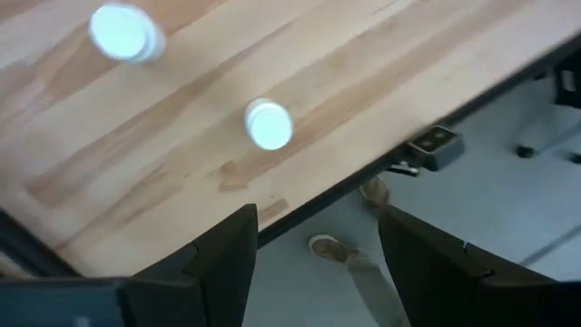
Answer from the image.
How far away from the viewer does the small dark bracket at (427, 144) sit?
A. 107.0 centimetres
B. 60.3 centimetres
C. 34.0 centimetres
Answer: C
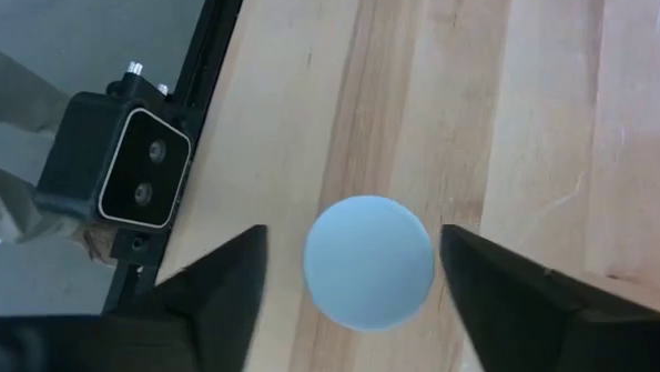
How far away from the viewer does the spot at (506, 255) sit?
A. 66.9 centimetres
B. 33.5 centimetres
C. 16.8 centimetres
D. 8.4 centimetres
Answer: D
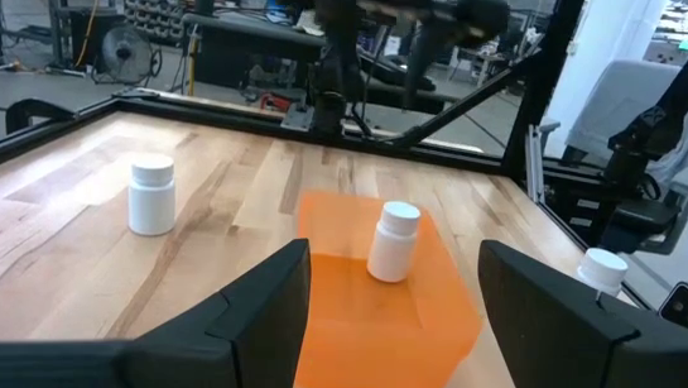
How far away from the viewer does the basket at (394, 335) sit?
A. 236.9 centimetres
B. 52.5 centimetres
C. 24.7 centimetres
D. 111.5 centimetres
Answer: C
